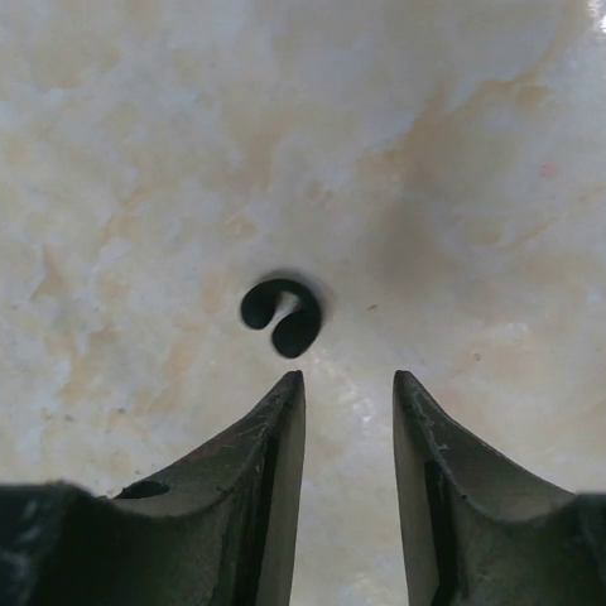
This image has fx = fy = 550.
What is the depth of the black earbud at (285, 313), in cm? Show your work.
Actual span ≈ 2.6 cm
Edges: (255, 287), (314, 338)
Span in pixels = sqrt((314 - 255)^2 + (338 - 287)^2) = 78 px
Depth = focal length * actual span / span in pixels = 550 * 2.6 / 78 = 18.3 cm
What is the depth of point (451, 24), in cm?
13.6
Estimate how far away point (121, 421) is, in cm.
22.7
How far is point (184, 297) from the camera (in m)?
0.19
